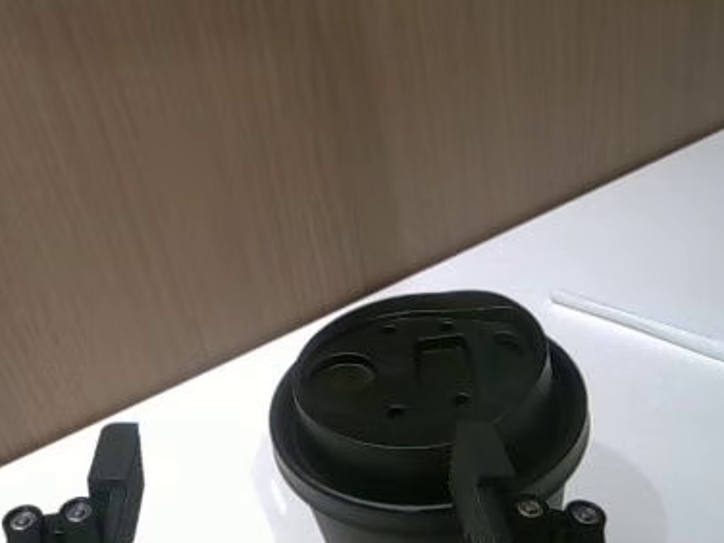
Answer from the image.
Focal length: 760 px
Which is further off, point <613, 41> or point <72, 233>?
Point <613, 41> is more distant.
what depth is point <428, 424> at
Roughly is fine.
Roughly 0.19 meters from the viewpoint.
What is the depth value of point <582, 89>? Roughly is fine.
That's 0.50 meters.
How far does the camera sit from point <129, 31>? Roughly is fine.
Around 0.33 meters.
How far back from the lens is point <24, 166>? Roughly is fine.
Close to 0.32 meters.
At what distance from the camera does point <118, 220> appear? Roughly is fine.
About 0.36 meters from the camera.
Estimate, in the real 3D scene, the distance from point <613, 41> to point <582, 89>. Roughly is fine.
Best guess: 0.03 meters.
How far apart, point to point, are point <118, 220> and point <428, 424>? Roughly is fine.
Just about 0.22 meters.
